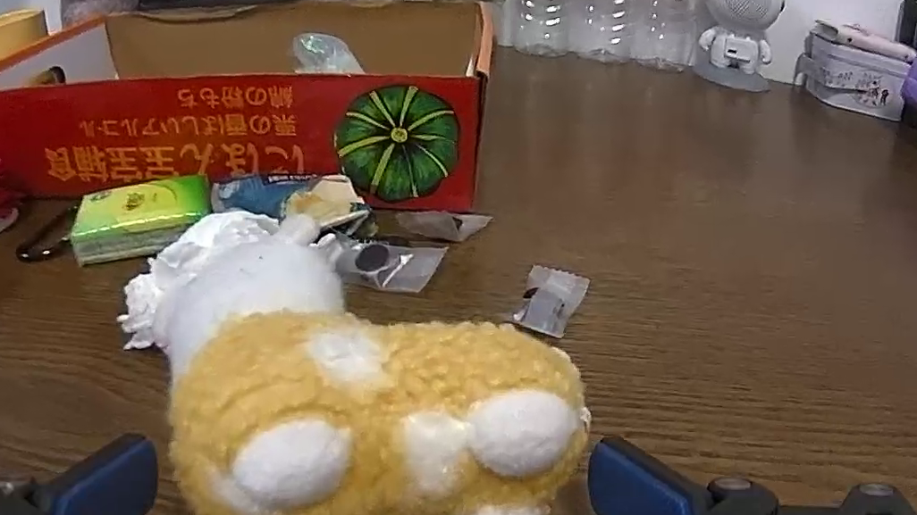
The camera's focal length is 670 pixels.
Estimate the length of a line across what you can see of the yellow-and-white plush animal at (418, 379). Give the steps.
Actual span ≈ 9.4 cm
Opposite edges: (171, 426), (563, 353)
Apparent span = √((563 - 171)² + (426 - 353)²) = 399 px
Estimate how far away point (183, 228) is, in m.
0.295
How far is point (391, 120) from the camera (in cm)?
30.4
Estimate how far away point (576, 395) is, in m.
0.150
